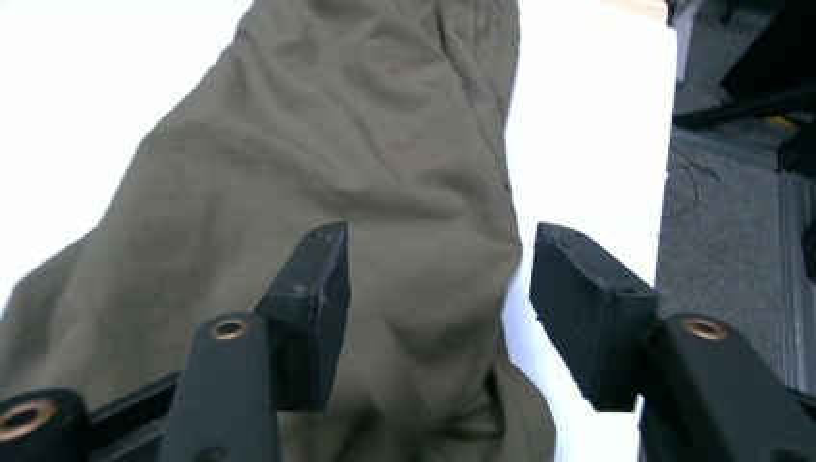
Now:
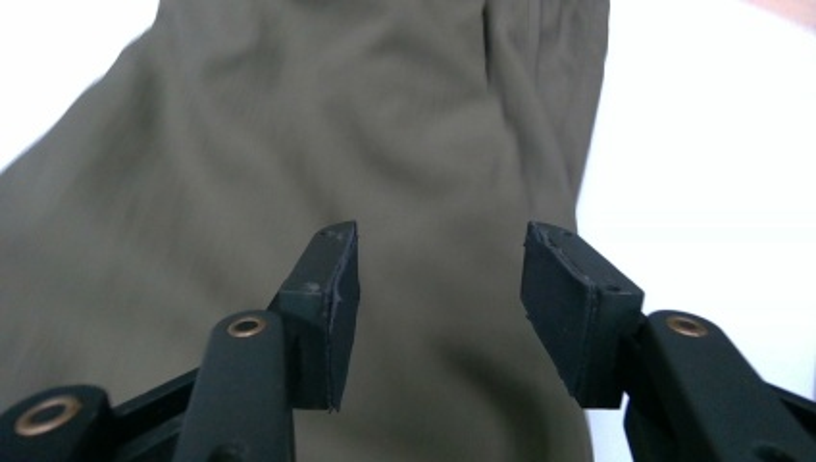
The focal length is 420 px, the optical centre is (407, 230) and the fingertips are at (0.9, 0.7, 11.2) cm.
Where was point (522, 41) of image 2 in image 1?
[465, 38]
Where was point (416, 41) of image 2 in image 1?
[395, 29]
